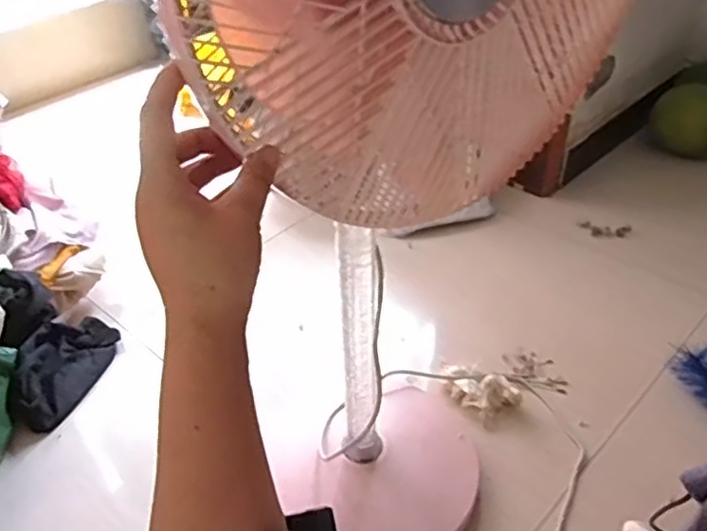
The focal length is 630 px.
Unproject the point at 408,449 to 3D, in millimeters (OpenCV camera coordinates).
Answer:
(81, 273, 911)

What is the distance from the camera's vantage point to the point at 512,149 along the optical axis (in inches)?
19.54

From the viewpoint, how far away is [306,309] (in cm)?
123.8

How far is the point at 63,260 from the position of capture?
122.2cm

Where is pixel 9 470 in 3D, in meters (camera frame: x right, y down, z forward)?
(-0.542, 0.323, 0.935)

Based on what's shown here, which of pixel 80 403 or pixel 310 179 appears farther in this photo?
pixel 80 403

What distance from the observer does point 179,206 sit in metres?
0.317

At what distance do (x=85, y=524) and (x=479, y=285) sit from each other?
854 millimetres

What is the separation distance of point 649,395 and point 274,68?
37.75 inches

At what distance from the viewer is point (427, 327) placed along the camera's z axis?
1206 millimetres

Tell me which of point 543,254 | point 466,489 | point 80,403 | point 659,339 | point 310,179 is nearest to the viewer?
point 310,179

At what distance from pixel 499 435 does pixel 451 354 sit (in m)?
0.198

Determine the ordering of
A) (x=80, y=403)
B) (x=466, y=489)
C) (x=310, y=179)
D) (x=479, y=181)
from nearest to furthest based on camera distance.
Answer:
(x=310, y=179)
(x=479, y=181)
(x=466, y=489)
(x=80, y=403)

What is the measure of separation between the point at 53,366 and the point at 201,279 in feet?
3.000

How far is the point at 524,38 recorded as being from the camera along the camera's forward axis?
454 mm

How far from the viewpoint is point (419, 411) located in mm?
988

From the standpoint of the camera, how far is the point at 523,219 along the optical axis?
1.537 meters

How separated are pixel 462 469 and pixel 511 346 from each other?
332mm

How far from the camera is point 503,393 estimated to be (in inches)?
41.37

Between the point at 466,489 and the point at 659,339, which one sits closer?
the point at 466,489

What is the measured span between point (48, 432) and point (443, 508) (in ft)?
2.182

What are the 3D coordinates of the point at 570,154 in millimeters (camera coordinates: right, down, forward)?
(562, -283, 1715)

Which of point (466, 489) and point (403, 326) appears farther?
point (403, 326)
